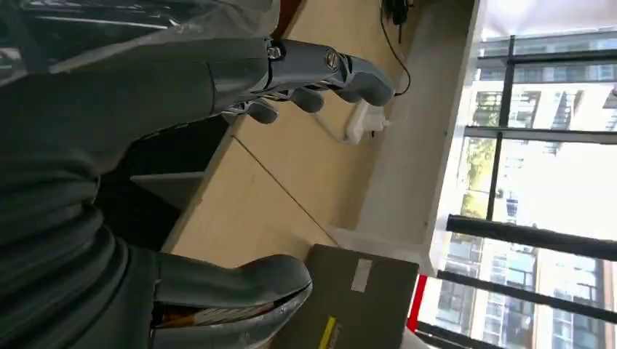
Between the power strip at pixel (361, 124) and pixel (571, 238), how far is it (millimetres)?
Approximately 1691 mm
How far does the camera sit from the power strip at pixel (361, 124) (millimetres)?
Approximately 692 mm
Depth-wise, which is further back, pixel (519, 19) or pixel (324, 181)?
Pixel (519, 19)
